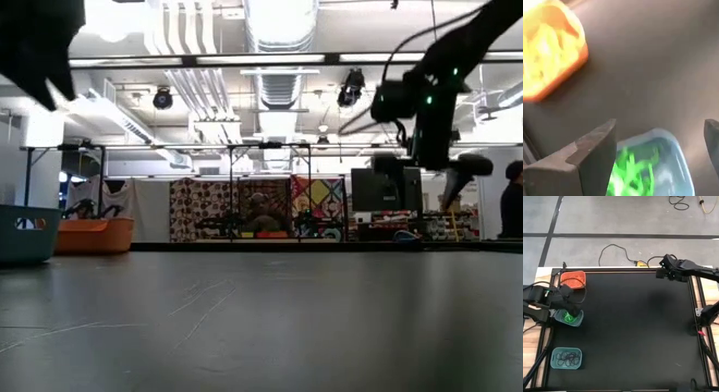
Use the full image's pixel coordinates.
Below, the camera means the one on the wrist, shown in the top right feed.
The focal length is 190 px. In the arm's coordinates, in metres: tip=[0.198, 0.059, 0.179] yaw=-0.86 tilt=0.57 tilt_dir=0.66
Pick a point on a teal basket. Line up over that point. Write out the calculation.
Teal basket: pixel (674, 156)
Spot straight below the gripper: (648, 133)
Gap right in the picture ≈ 0.036 m
Gap up in the picture ≈ -0.032 m
Picture right, in the arm's axes = (cos(yaw), sin(yaw)) = (cos(-0.86), sin(-0.86)) = (0.652, -0.758)
Picture up, in the arm's axes = (-sin(yaw), cos(yaw)) = (0.758, 0.652)
Move = gap right × picture right + gap up × picture up = 0.036 × (0.652, -0.758) + (-0.032) × (0.758, 0.652) = (-0.001, -0.048) m
New position = tip + move = (0.198, 0.059) + (-0.001, -0.048) = (0.197, 0.011) m
Length of the move = √((-0.001)² + (-0.048)²) = 0.048 m
Already lined up (within 0.02 m)? 0.048 ≥ 0.02, so no
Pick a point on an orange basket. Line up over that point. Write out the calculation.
Orange basket: pixel (528, 52)
Spot straight below the gripper: (648, 133)
Gap right in the picture ≈ -0.194 m
Gap up in the picture ≈ 0.126 m
Picture right, in the arm's axes = (cos(yaw), sin(yaw)) = (cos(-0.86), sin(-0.86)) = (0.652, -0.758)
Picture up, in the arm's axes = (-sin(yaw), cos(yaw)) = (0.758, 0.652)
Move = gap right × picture right + gap up × picture up = -0.194 × (0.652, -0.758) + 0.126 × (0.758, 0.652) = (-0.031, 0.229) m
New position = tip + move = (0.198, 0.059) + (-0.031, 0.229) = (0.167, 0.288) m
Length of the move = √((-0.031)² + 0.229²) = 0.231 m
Already lined up (within 0.02 m)? 0.231 ≥ 0.02, so no
